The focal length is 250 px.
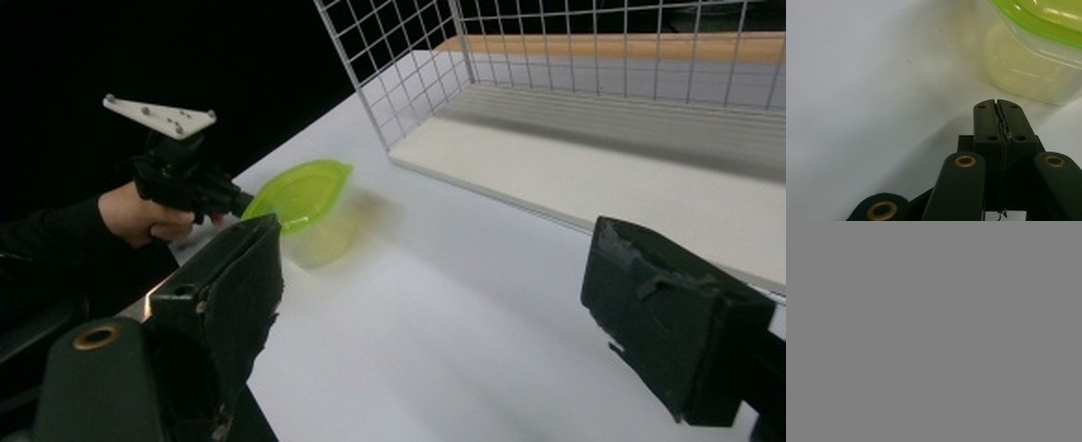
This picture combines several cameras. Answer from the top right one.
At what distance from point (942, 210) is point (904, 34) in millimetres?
121

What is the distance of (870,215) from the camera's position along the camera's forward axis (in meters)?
0.059

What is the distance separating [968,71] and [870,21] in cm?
6.6

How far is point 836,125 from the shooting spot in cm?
12.7

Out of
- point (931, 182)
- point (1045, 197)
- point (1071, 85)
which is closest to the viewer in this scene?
point (1045, 197)

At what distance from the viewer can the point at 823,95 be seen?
0.440ft

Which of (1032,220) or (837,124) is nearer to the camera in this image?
(1032,220)

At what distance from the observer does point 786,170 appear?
117 mm

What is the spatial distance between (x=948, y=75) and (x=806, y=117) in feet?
0.238

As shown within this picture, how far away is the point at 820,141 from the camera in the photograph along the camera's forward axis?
12.3 centimetres

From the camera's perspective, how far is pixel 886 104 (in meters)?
0.133

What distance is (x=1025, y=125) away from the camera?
8.3cm

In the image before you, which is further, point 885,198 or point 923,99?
point 923,99

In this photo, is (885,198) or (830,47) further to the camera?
(830,47)

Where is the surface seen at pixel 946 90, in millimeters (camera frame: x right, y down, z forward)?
(7, -11, 138)

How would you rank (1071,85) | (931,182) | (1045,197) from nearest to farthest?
(1045,197) → (931,182) → (1071,85)

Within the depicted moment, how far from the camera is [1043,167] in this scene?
66mm

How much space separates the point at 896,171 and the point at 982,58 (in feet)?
0.263

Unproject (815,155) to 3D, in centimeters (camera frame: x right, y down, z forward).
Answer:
(-5.2, 2.0, 12.1)

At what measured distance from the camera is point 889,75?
0.462 feet

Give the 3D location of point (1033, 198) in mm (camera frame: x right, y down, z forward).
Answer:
(29, 26, 69)

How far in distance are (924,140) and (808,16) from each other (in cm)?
10.0
